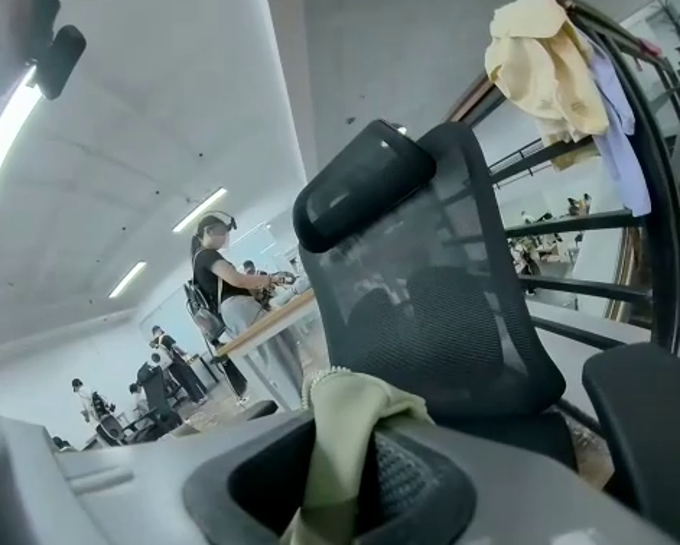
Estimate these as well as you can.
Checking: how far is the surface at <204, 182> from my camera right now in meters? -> The camera is 3.98 m from the surface at <204, 182>.
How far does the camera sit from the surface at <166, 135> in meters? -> About 2.45 m from the camera.
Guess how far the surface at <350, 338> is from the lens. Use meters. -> 0.48 m from the camera.
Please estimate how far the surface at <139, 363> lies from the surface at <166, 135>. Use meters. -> Looks like 4.91 m.
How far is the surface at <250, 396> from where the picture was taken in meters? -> Close to 2.09 m.
